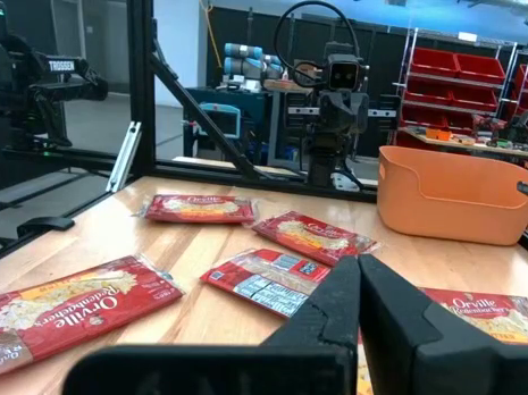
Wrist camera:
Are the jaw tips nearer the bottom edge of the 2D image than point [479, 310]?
no
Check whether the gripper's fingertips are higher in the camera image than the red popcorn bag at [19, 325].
yes
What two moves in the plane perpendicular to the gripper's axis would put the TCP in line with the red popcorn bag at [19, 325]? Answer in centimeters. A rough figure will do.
left: 25; down: 14
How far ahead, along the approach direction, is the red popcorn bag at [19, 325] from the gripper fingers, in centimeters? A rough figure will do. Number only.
15
